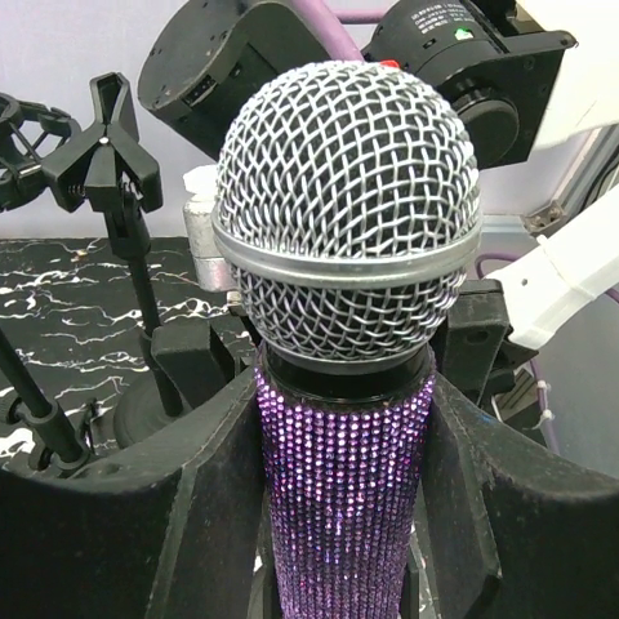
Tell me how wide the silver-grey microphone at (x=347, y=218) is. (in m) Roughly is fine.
The silver-grey microphone at (x=347, y=218): about 0.05 meters.
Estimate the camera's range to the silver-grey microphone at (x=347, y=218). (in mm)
It's 75 millimeters away.
